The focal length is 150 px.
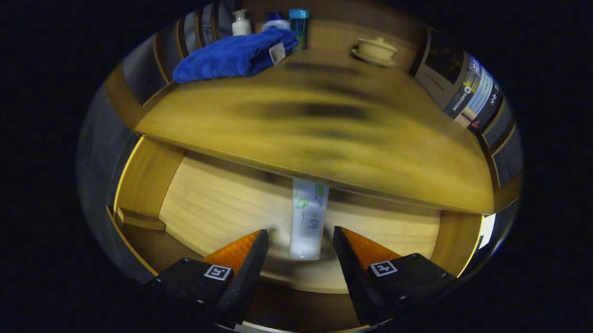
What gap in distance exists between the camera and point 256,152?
96 millimetres

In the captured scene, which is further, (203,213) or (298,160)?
(203,213)

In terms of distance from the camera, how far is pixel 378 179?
0.085 m

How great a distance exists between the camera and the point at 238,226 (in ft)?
0.552

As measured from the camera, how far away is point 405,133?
10.2 centimetres

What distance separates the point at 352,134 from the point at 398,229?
158mm

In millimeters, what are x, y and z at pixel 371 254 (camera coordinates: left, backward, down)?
(-50, -78, 67)

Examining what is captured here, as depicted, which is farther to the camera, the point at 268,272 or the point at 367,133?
the point at 268,272

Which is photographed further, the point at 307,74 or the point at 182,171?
the point at 182,171

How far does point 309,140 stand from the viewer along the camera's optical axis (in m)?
0.099

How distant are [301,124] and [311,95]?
43 millimetres

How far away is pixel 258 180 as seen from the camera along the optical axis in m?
0.189

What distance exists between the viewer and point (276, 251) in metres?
0.155

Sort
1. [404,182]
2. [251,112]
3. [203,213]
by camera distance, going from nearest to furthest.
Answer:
[404,182] < [251,112] < [203,213]

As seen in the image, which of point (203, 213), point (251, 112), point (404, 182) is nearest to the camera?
point (404, 182)

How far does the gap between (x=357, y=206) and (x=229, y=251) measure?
14.7 cm

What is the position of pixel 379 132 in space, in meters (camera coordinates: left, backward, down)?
(-0.062, -0.102, -0.031)

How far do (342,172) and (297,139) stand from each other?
3.8 cm

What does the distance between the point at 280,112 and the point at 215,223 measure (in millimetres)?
174

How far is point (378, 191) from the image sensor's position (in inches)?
3.23

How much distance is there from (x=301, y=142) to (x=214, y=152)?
0.064 meters

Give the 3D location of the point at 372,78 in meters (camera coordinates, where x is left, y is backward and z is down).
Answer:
(-0.098, -0.151, -0.135)

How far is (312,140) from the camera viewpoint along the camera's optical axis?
0.099 meters
